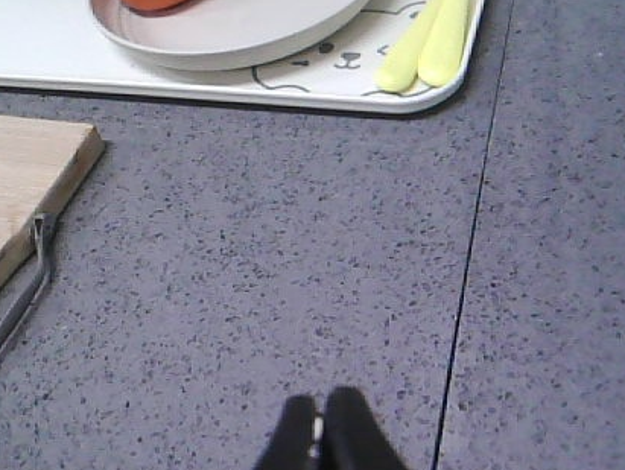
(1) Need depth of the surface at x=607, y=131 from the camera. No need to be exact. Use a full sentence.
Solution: Along the camera's viewing axis, the surface at x=607, y=131 is 38 cm out.
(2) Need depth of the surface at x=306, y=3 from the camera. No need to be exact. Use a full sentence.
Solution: Along the camera's viewing axis, the surface at x=306, y=3 is 49 cm out.
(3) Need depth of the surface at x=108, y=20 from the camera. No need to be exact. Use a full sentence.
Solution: Along the camera's viewing axis, the surface at x=108, y=20 is 48 cm out.
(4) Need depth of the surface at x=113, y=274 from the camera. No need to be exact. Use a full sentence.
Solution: Along the camera's viewing axis, the surface at x=113, y=274 is 36 cm out.
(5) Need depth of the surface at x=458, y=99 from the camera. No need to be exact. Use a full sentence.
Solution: Along the camera's viewing axis, the surface at x=458, y=99 is 41 cm out.
